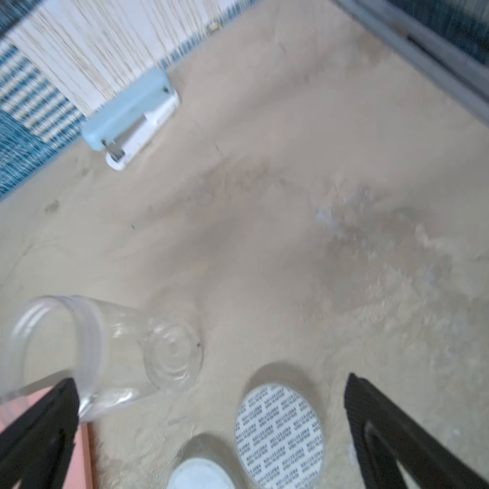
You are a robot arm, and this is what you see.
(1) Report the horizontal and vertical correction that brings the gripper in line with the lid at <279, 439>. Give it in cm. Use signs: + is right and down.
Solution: +4.0, +8.9
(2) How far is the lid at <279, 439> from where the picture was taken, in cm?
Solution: 16.9
